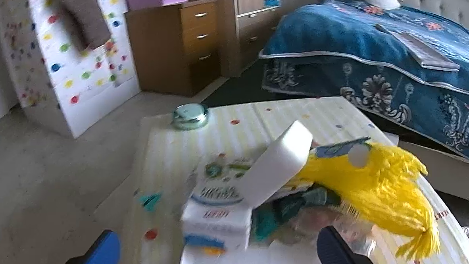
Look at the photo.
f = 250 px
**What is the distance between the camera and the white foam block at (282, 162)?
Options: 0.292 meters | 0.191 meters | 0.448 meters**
0.191 meters

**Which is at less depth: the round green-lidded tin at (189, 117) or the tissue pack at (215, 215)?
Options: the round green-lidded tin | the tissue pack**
the tissue pack

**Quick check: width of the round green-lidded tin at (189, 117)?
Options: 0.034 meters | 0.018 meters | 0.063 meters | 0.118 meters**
0.063 meters

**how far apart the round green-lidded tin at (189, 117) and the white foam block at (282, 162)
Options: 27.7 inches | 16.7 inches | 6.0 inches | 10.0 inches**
10.0 inches

